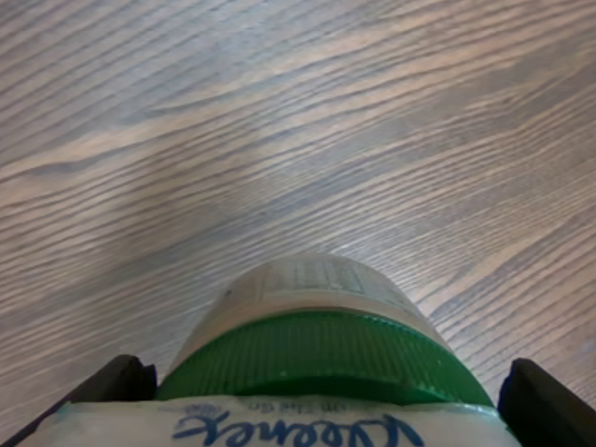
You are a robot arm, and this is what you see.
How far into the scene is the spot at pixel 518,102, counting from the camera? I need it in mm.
The camera is 304 mm from the spot at pixel 518,102.

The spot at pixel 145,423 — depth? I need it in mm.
Approximately 63 mm.

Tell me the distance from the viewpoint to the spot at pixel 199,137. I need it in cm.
I'd say 28.2 cm.

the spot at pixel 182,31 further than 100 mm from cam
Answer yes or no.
yes

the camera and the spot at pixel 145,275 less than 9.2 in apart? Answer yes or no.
no

